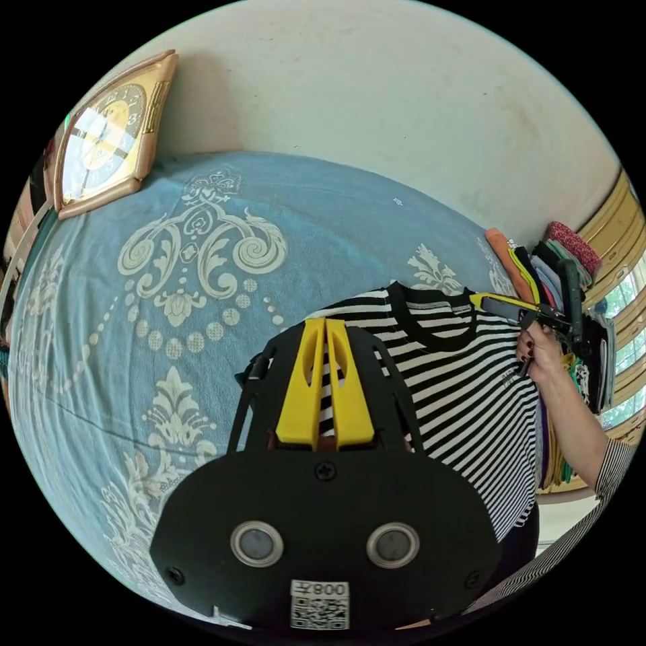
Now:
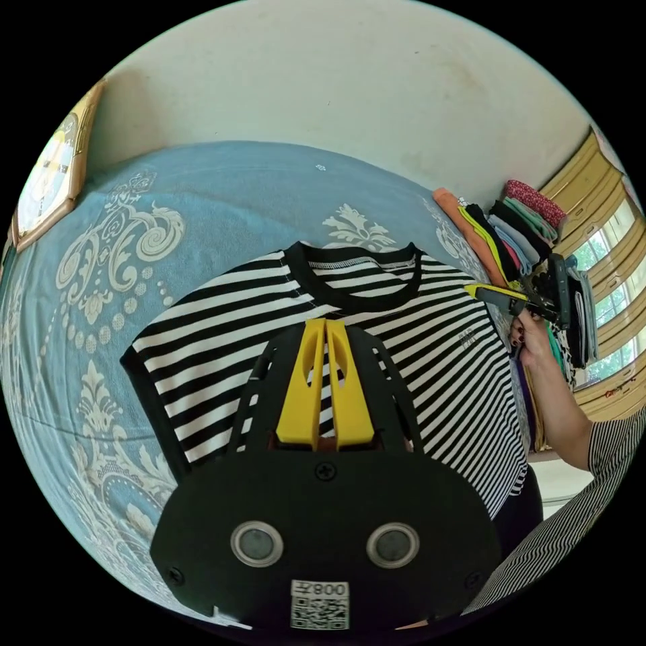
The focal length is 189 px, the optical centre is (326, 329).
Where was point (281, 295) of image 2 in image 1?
[382, 328]
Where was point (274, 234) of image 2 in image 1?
[372, 269]
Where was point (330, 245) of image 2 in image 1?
[416, 286]
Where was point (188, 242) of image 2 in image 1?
[294, 262]
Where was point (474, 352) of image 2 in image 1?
[511, 392]
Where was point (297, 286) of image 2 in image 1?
[394, 323]
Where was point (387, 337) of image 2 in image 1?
[452, 375]
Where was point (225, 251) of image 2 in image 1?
[331, 279]
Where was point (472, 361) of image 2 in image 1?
[509, 399]
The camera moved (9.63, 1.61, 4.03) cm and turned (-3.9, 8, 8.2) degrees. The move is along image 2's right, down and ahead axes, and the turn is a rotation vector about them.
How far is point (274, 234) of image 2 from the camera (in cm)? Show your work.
Same point in image 1: (372, 269)
Lens distortion: too large to triangulate
Depth ≈ 26.2 cm
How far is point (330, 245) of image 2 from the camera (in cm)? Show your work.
Same point in image 1: (416, 286)
Lens distortion: too large to triangulate
Depth ≈ 29.1 cm
